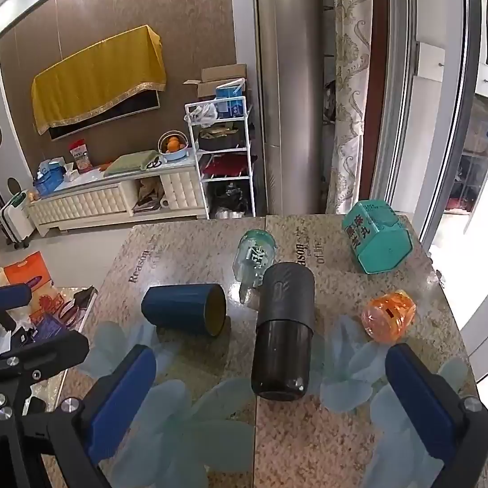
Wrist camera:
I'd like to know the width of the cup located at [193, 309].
0.065 meters
